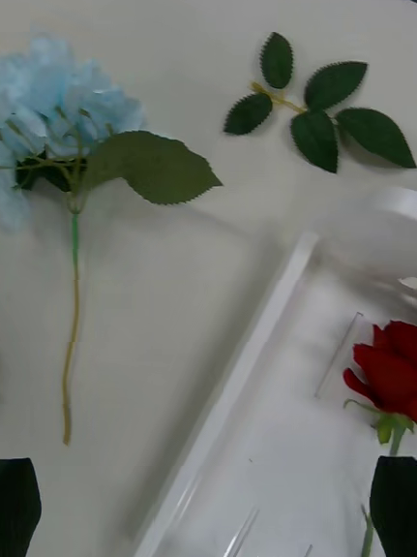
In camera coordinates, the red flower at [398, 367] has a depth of 24 cm.
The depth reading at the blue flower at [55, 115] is 26 cm.
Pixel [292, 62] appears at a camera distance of 32 cm.
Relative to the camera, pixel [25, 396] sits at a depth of 33 cm.
